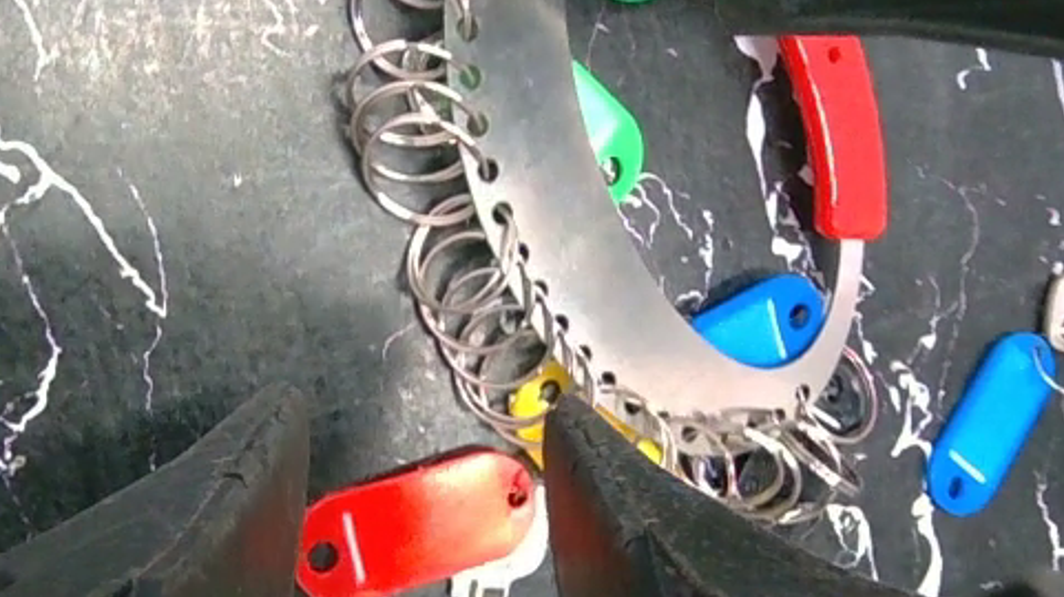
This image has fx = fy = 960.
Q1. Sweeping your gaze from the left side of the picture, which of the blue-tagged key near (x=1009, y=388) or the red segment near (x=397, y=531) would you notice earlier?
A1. The red segment

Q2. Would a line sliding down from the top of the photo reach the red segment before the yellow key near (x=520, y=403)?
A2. No

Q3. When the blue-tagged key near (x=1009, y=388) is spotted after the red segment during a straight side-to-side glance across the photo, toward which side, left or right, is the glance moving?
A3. Right

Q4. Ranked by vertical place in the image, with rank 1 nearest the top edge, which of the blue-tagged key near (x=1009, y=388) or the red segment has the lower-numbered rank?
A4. The blue-tagged key

